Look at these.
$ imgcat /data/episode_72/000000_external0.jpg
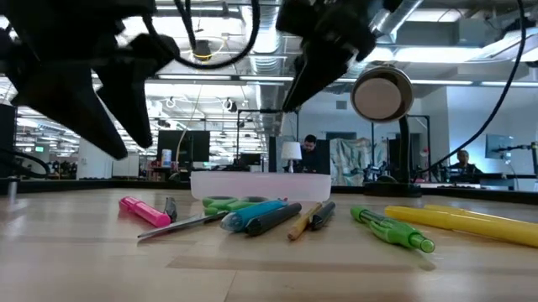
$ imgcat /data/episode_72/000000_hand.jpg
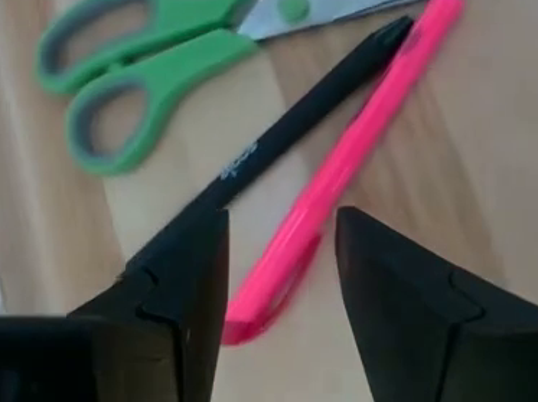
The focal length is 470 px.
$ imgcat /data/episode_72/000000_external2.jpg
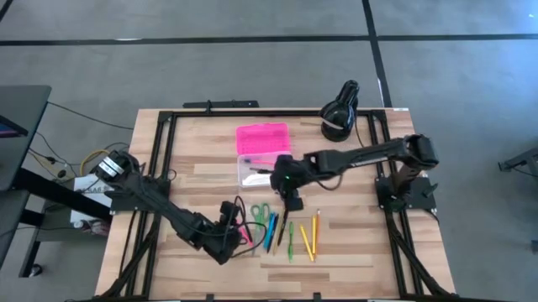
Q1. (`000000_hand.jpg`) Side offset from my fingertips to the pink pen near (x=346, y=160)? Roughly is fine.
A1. 2 cm right.

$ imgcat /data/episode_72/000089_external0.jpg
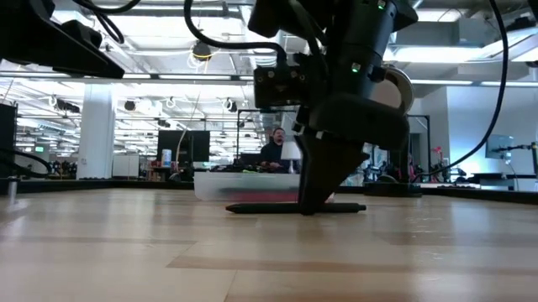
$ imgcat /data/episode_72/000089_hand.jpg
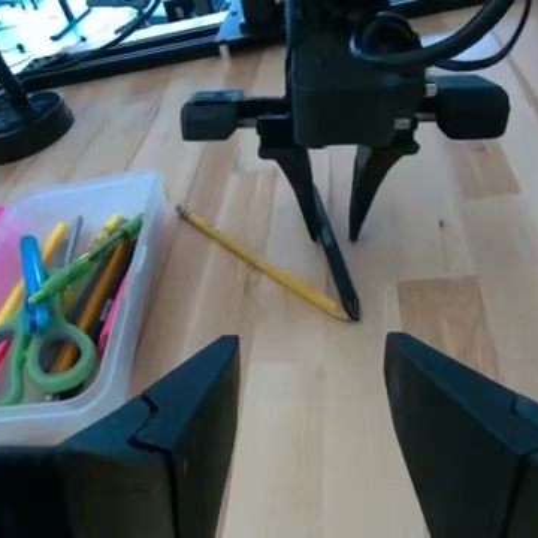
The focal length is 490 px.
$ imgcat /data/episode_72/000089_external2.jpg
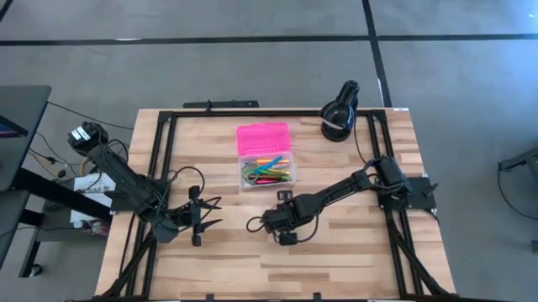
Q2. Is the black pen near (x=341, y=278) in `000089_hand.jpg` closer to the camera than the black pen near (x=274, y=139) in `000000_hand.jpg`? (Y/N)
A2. N.

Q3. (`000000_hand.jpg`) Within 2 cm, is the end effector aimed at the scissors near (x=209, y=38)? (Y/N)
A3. N.

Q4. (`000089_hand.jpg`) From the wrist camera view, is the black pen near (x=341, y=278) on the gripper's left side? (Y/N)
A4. N.

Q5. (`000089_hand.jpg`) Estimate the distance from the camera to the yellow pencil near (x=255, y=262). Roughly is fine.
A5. Approx. 34 cm.

